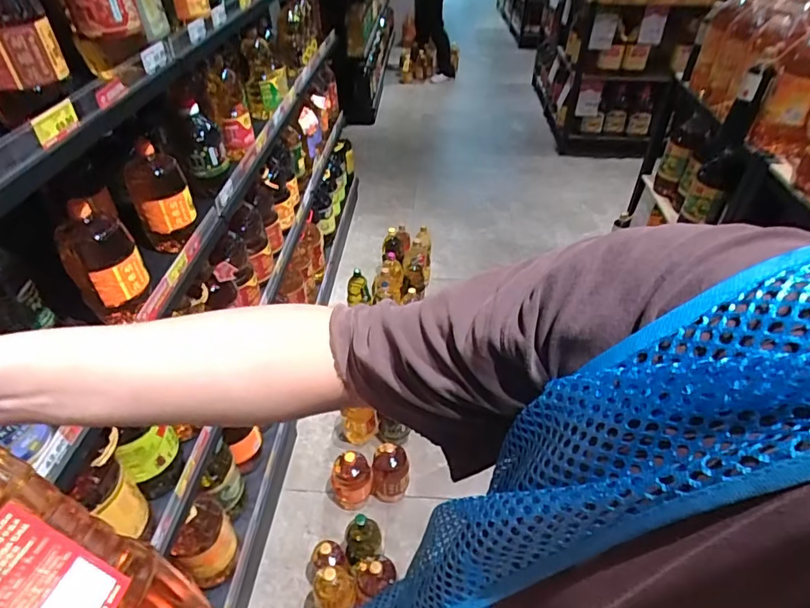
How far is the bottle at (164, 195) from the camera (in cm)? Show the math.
Opposite edges: (136, 140), (183, 246)
True span ≈ 25.8 cm
Apparent span = √((183 - 136)² + (246 - 140)²) = 116 px
Focal length ≈ 500 px
Distance = focal length × true span / apparent span = 500 × 25.8 / 116 = 111.2 cm
